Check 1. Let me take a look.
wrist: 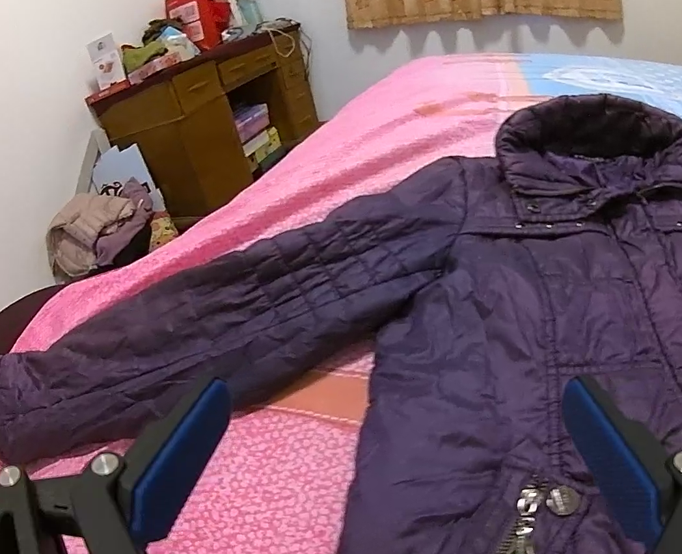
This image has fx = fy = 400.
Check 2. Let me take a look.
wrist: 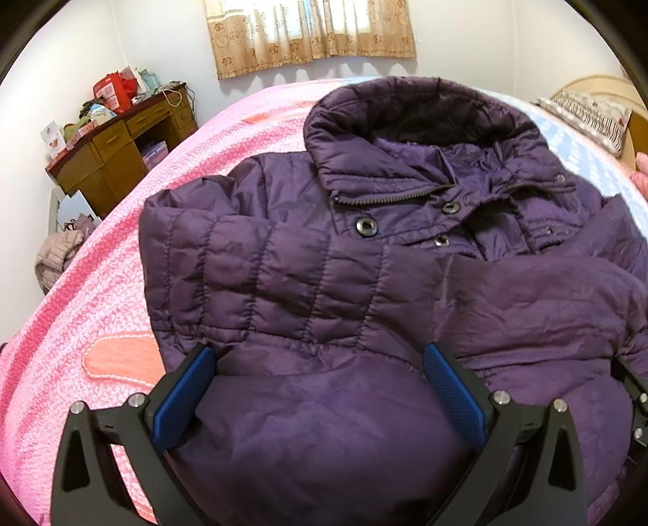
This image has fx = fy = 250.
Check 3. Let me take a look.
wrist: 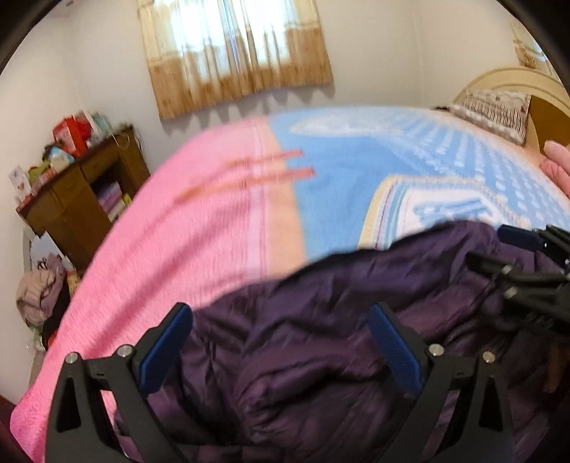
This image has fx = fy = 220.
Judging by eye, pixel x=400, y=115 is 73cm from the camera.
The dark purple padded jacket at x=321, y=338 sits 14cm from the camera.
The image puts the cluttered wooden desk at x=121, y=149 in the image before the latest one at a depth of 88cm.
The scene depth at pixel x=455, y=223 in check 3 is 17cm.
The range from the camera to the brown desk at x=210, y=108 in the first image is 144cm.
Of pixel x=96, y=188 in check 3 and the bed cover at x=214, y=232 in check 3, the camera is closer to the bed cover at x=214, y=232 in check 3.
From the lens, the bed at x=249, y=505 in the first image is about 19cm away.
